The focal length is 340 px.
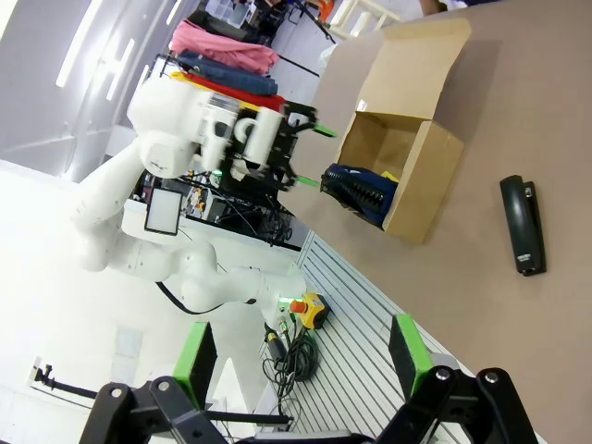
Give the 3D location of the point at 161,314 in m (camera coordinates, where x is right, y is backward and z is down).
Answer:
(-0.716, -1.642, 0.452)

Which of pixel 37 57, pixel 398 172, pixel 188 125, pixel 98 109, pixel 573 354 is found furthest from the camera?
pixel 98 109

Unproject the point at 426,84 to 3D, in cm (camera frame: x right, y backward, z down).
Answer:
(20.7, -47.1, -22.9)

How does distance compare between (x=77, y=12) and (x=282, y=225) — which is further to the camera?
(x=282, y=225)

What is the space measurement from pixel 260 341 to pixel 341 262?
0.639 meters

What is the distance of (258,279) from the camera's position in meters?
1.007

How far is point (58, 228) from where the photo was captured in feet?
4.917

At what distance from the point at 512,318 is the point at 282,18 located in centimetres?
709.0

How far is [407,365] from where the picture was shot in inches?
4.23

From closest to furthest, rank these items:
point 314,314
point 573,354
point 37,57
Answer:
point 573,354 < point 314,314 < point 37,57

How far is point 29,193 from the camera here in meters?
1.450

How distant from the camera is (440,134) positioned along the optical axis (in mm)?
462

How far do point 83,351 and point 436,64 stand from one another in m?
1.825

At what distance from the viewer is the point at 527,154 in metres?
0.372

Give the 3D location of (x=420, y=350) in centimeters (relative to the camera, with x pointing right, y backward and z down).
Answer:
(4.3, -10.6, 4.2)

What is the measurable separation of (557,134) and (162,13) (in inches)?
278.85

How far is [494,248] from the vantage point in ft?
1.304

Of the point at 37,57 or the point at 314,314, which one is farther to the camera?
the point at 37,57

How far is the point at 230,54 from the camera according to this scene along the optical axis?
192.7cm

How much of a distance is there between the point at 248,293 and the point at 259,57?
163.7 centimetres

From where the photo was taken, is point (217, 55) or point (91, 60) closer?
point (217, 55)

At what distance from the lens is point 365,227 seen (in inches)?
26.53

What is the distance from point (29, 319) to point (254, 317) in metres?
1.184
